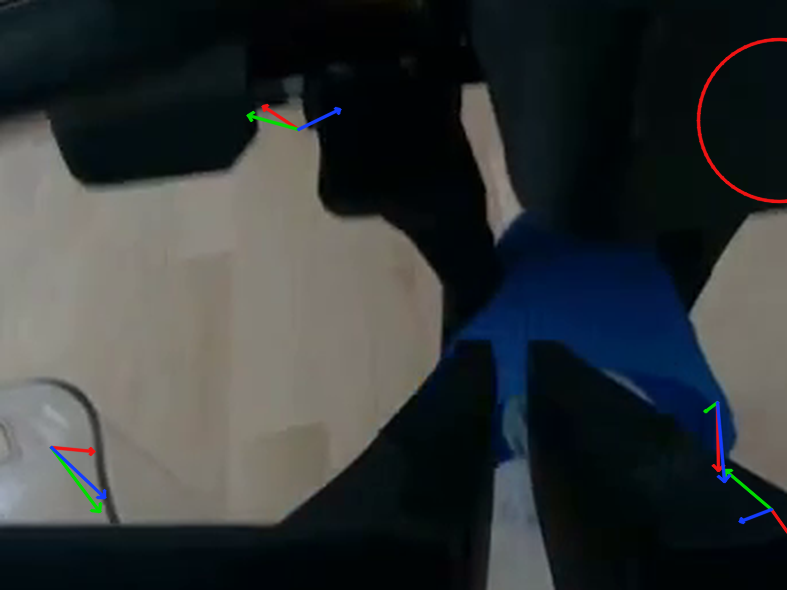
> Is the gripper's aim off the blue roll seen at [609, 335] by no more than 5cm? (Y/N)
Y
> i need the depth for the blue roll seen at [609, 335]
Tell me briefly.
Looks like 13.4cm.
